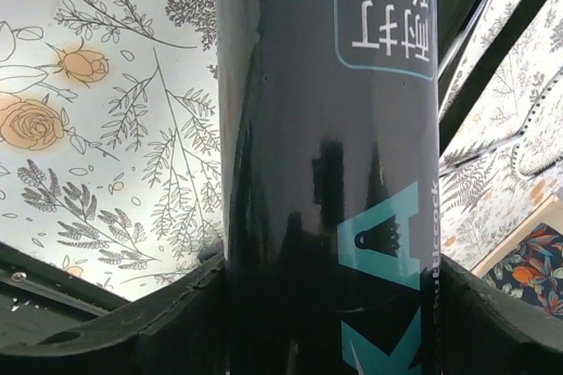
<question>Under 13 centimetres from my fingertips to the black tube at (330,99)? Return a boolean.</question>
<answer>True</answer>
